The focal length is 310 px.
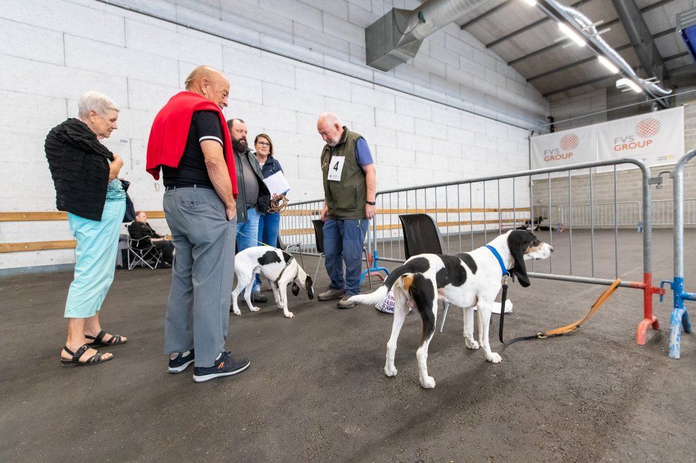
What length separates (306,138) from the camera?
731 centimetres

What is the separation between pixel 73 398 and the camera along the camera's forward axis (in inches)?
58.5

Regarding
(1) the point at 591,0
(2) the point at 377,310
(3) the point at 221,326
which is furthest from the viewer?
(1) the point at 591,0

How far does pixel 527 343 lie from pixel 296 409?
144 centimetres

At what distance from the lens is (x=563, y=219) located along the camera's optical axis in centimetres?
1270

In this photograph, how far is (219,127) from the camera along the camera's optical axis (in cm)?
148

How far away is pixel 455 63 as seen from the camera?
33.2 ft

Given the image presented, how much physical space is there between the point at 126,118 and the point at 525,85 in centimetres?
1410

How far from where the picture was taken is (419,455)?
1036 mm

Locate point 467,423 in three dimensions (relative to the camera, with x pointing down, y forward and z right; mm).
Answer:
(734, 1190, 454)

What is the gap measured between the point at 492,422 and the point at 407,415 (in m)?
0.32

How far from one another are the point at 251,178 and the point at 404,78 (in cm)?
776

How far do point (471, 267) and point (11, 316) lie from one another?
388 cm

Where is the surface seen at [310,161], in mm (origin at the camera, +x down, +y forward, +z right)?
(-1652, 7410, -895)

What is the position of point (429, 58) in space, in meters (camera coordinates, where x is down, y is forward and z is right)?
(-5.23, 9.41, 2.47)

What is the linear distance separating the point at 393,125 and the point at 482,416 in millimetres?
8448

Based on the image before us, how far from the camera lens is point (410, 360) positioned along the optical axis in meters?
1.74

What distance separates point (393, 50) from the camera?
25.2ft

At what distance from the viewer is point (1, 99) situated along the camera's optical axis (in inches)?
177

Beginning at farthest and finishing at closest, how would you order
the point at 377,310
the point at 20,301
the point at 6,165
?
the point at 6,165 → the point at 20,301 → the point at 377,310

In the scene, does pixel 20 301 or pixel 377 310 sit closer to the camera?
pixel 377 310

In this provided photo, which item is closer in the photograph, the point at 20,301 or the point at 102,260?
the point at 102,260

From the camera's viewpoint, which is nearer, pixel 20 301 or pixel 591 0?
pixel 20 301
